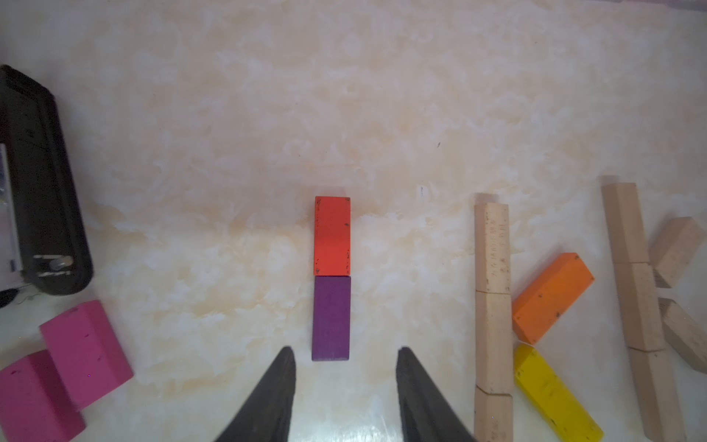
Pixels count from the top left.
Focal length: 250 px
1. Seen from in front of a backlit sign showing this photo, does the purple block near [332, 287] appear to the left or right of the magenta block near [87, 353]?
Right.
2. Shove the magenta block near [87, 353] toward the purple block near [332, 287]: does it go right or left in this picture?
Right.
